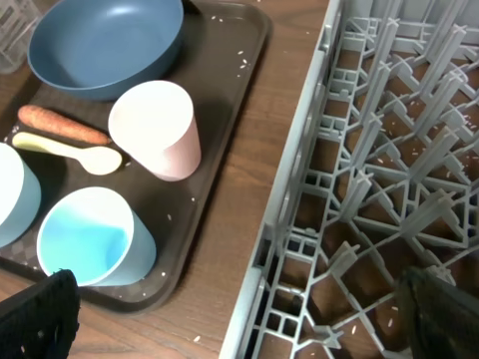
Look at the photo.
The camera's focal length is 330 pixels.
Q: Which direction, right or left, gets the black tray seen at (x=227, y=28) over to the carrot?
a) left
b) right
A: a
Q: For lining up with the pink cup, which lateral direction is correct for the gripper?
a) left
b) right
A: a
Q: The direction from the black tray seen at (x=227, y=28) to the carrot in the image: down or up?
a) down
b) up
A: a
